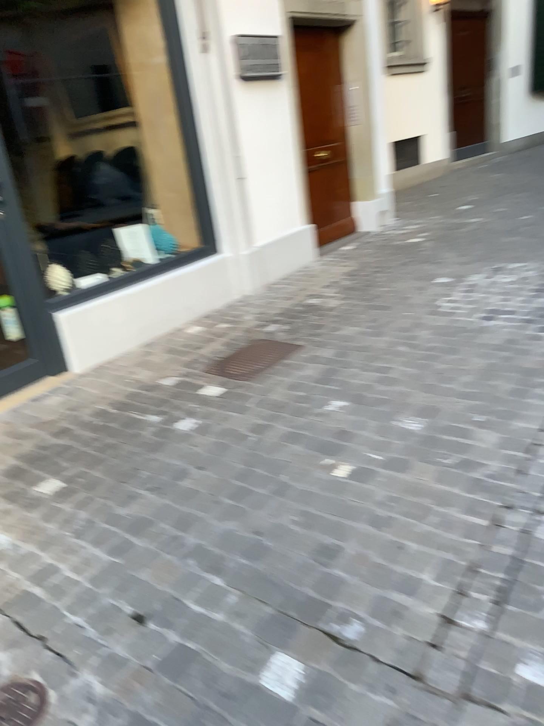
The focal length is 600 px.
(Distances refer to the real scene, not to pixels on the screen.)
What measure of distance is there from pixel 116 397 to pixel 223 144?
6.78 ft

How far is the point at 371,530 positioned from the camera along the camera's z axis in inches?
76.9

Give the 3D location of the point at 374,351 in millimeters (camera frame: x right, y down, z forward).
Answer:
(564, -18, 3293)

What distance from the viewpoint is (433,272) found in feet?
14.8

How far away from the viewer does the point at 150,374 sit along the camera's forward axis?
3.39 meters

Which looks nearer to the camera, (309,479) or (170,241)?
(309,479)

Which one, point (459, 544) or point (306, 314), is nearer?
point (459, 544)

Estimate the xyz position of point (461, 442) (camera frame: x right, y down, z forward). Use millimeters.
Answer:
(747, 341, 2359)

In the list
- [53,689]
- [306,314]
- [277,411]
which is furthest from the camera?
[306,314]

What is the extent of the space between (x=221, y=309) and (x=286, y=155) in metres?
1.42

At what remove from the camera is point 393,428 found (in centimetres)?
253

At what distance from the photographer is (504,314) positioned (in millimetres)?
3543

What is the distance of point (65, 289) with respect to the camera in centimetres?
358

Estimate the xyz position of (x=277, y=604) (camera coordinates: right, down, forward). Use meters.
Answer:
(0.02, 0.71, 1.72)

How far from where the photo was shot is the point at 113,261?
4.26 meters

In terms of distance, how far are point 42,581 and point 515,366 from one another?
2.26 m

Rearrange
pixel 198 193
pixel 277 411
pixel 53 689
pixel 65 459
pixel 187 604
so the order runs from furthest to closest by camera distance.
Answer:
1. pixel 198 193
2. pixel 277 411
3. pixel 65 459
4. pixel 187 604
5. pixel 53 689

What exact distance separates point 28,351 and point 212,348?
1043 millimetres

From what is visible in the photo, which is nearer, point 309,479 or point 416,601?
point 416,601

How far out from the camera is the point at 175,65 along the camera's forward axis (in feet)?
13.3

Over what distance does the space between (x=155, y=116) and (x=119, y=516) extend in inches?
125

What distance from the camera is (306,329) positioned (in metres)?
3.77

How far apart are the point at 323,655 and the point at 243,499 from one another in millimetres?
741
